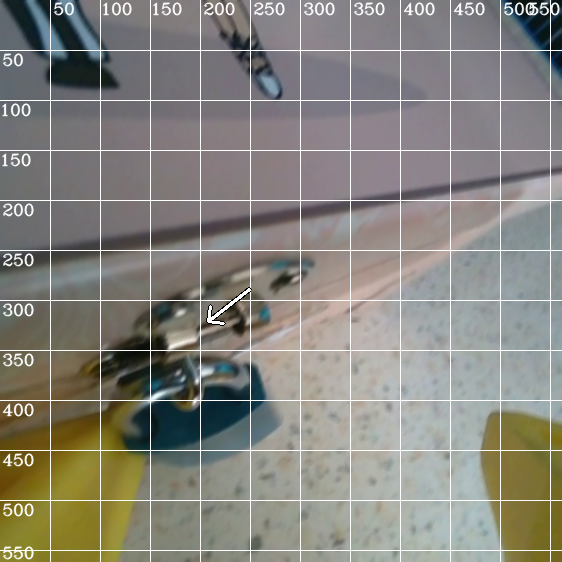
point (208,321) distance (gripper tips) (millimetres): 37
